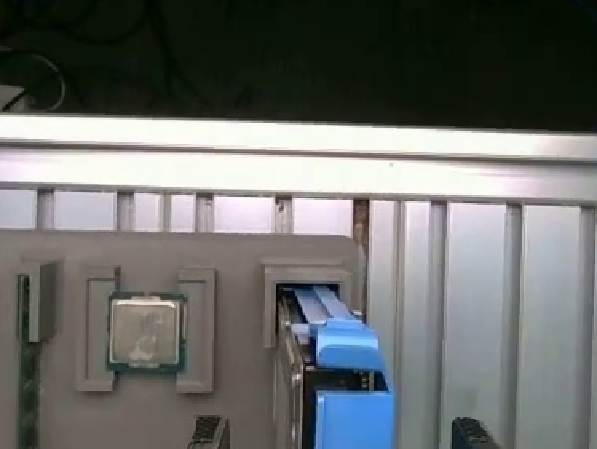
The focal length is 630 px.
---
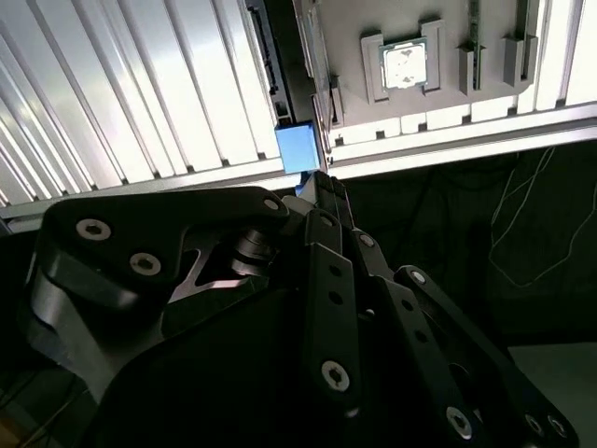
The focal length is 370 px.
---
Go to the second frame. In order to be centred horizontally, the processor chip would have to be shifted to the left.
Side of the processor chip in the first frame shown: left.
